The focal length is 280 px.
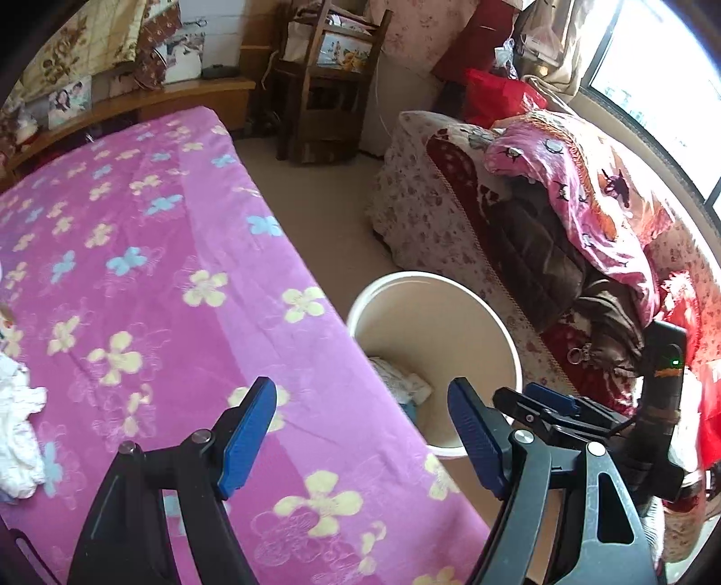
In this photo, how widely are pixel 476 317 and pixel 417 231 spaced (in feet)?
1.434

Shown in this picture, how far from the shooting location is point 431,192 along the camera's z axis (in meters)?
0.683

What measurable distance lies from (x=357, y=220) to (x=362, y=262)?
0.232m

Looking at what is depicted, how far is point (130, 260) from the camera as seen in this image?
185 millimetres

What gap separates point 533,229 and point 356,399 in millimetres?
502

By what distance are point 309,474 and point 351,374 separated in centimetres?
7.6

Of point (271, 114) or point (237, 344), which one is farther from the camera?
point (271, 114)

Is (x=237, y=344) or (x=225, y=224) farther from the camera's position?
(x=225, y=224)

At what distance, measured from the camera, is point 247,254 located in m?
0.228

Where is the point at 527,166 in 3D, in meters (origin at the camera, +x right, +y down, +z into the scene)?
(0.323, -0.276, 0.411)

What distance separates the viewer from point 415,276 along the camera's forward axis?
1.296 ft

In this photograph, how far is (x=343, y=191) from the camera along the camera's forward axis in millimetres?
1154

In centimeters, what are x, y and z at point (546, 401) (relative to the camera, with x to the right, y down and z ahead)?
(17.4, 8.6, 20.4)

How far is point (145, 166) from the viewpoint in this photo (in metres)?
0.269

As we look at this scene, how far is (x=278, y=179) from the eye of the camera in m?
1.090

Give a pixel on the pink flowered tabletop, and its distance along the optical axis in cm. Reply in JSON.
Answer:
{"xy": [149, 252], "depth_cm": 19.7}

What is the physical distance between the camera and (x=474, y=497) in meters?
0.535

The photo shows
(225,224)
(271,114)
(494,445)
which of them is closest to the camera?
(494,445)
